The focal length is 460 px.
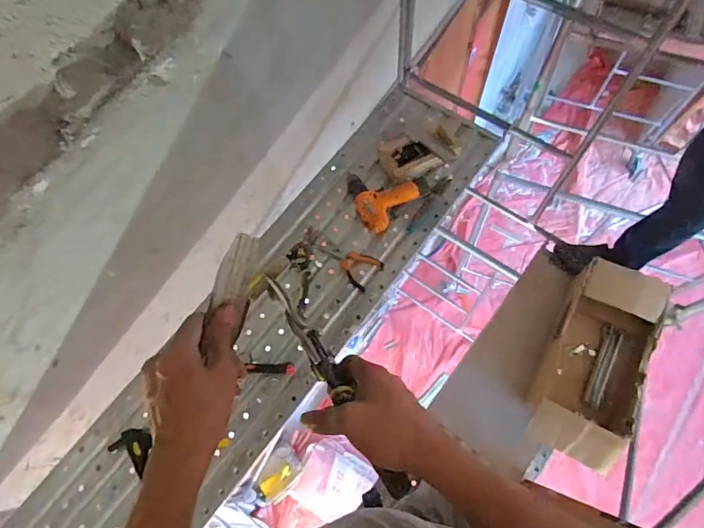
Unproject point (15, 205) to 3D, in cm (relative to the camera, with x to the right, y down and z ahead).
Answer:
(-55.3, -9.7, 74.8)

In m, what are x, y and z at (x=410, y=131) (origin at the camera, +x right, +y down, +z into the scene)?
(0.169, -0.384, 1.322)

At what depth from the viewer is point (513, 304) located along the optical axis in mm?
1573

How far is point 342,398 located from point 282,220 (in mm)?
929

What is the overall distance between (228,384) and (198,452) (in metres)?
0.062

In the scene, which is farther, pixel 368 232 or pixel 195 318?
pixel 368 232

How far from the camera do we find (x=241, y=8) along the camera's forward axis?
0.953 m

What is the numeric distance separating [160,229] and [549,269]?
1.233 meters

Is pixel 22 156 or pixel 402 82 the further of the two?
pixel 402 82

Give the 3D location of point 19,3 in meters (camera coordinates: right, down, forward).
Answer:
(-0.468, -0.368, 0.642)

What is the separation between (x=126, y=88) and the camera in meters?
0.813

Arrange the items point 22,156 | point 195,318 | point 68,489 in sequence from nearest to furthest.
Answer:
point 195,318
point 22,156
point 68,489

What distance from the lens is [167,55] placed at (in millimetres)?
858

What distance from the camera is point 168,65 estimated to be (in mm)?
867

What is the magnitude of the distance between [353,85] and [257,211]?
1.780ft

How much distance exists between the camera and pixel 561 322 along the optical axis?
1.412m

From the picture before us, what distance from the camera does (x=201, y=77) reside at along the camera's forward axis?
936 millimetres

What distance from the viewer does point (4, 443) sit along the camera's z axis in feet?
3.326

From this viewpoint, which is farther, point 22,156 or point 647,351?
point 647,351

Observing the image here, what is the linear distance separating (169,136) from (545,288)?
1229 millimetres

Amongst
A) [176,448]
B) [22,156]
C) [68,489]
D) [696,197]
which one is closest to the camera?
[176,448]

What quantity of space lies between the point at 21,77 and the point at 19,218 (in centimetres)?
22.6

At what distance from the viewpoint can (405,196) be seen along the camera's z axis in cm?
122.2
